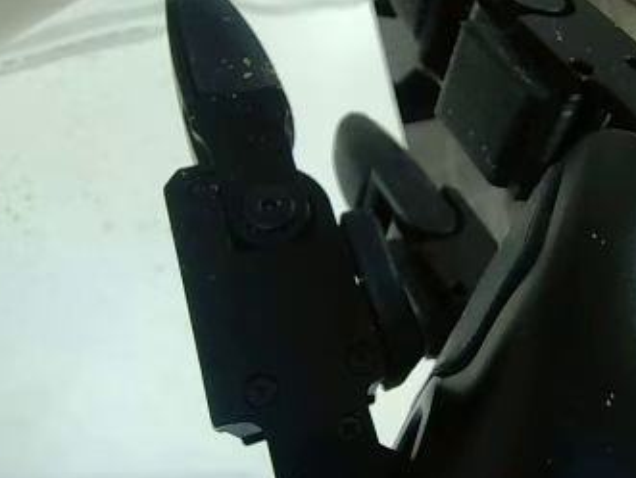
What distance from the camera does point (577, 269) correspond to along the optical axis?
0.201ft

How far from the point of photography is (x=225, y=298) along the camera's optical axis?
0.079 meters

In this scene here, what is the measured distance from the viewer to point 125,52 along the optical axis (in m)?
0.308

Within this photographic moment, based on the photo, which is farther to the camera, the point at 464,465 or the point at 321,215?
the point at 321,215

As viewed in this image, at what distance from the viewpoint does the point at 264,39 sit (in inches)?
15.53

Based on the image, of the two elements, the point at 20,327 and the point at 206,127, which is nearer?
the point at 206,127

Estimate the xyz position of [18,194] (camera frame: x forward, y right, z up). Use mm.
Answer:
(262, -122, 18)

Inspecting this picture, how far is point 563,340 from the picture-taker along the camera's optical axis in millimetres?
58

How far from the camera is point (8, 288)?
254 millimetres

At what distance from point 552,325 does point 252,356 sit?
38 mm

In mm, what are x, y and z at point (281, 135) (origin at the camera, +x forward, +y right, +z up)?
(89, -5, 16)

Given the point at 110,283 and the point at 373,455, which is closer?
the point at 373,455

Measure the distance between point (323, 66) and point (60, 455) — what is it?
31.4 centimetres

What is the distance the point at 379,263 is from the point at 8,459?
222mm

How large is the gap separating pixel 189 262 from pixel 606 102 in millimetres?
64

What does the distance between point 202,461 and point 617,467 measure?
0.939ft

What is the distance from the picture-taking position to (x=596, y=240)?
0.062 meters

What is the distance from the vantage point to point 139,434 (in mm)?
285

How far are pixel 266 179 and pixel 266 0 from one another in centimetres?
34.9

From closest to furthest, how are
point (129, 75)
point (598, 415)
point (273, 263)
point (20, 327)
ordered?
point (598, 415) → point (273, 263) → point (20, 327) → point (129, 75)

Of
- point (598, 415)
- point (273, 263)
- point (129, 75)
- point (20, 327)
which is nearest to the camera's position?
point (598, 415)

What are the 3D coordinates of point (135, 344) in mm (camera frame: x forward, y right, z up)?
(291, -86, -51)

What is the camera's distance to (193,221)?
0.084 m
